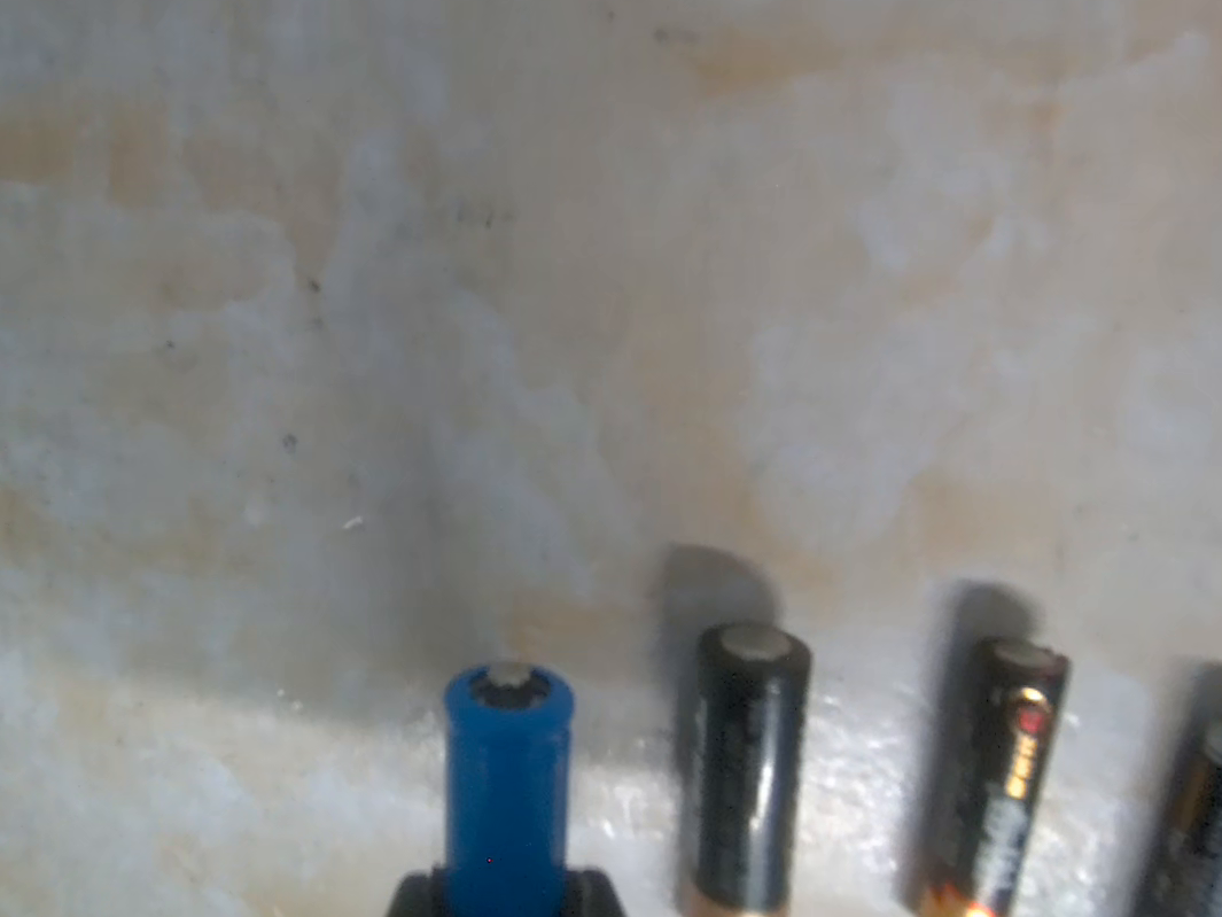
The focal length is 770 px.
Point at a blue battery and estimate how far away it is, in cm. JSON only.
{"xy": [508, 706], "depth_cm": 8.2}
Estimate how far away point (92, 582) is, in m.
0.117
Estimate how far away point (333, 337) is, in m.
0.104
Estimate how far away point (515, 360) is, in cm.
10.2
